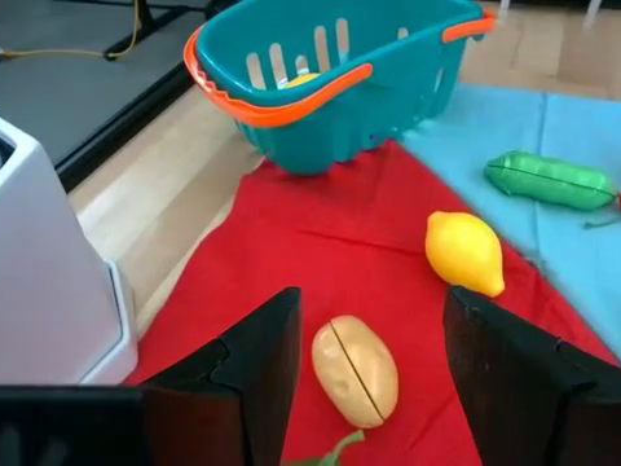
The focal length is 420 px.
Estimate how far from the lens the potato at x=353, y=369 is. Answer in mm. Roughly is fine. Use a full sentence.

The camera sees the potato at x=353, y=369 at a depth of 196 mm.

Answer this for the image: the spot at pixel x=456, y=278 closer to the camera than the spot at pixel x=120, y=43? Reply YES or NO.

YES

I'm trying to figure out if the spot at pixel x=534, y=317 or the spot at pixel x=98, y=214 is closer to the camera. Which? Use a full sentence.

Looking at the spot at pixel x=534, y=317 and the spot at pixel x=98, y=214, what sits nearer the lens is the spot at pixel x=534, y=317.

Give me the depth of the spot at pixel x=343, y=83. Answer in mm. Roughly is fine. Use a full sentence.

The estimated depth of the spot at pixel x=343, y=83 from the camera is 276 mm.

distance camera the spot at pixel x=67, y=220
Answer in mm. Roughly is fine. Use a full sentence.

From the viewpoint of this photo, the spot at pixel x=67, y=220 is 194 mm away.

